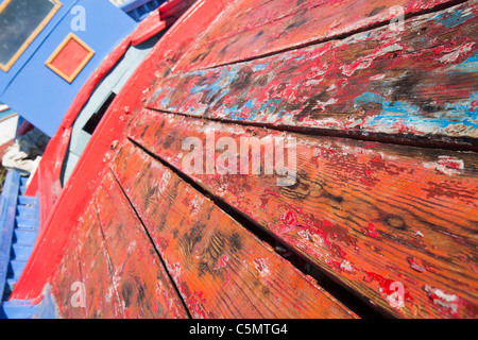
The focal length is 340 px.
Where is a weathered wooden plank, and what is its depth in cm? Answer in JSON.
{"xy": [215, 251], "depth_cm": 85.7}
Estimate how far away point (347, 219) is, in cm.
61.7
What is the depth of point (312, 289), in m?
0.631
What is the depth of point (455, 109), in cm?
56.1
